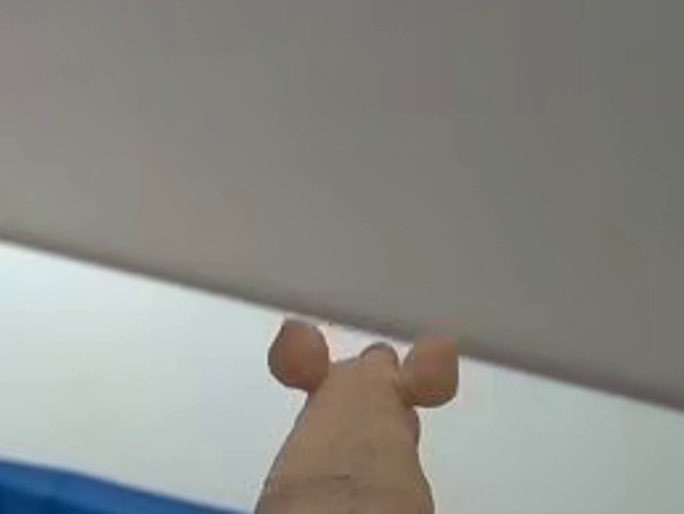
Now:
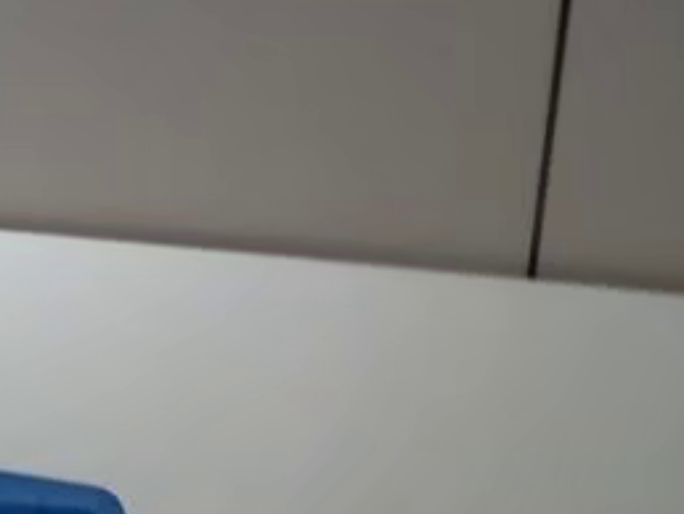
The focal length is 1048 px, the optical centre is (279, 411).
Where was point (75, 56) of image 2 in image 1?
[361, 148]
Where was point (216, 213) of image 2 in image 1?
[458, 319]
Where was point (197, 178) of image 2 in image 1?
[449, 283]
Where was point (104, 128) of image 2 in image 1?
[369, 220]
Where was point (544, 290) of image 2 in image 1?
out of view
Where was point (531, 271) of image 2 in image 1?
out of view
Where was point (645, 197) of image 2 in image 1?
out of view
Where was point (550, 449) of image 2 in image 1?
out of view
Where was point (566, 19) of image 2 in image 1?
out of view
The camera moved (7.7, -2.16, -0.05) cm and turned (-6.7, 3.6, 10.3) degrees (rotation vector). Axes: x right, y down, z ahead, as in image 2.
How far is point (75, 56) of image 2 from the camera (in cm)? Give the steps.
Same point in image 1: (361, 148)
Lens distortion: small
Without the rotation = (361, 148) rotated by (6.7, -3.6, -10.3) degrees = (236, 9)
Parallax in x = 236 − 75 = 161 px
Pixels from centre = 236 − 279 = -43 px
Depth = (focal length × move right − pixels from centre × move ahead) / parallax = (1048 × 7.7 − (-43) × (-0.05)) / 161 = (8069.6 − 2.15) / 161 = 8067.45 / 161 = 50.1 cm
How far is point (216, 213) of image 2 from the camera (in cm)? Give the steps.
Same point in image 1: (458, 319)
Lens distortion: small
Without the rotation = (458, 319) rotated by (6.7, -3.6, -10.3) degrees = (363, 170)
Parallax in x = 363 − 216 = 147 px
Pixels from centre = 363 − 279 = 84 px
Depth = (focal length × move right − pixels from centre × move ahead) / parallax = (1048 × 7.7 − 84 × (-0.05)) / 147 = (8069.6 − (-4.2)) / 147 = 8073.8 / 147 = 54.9 cm
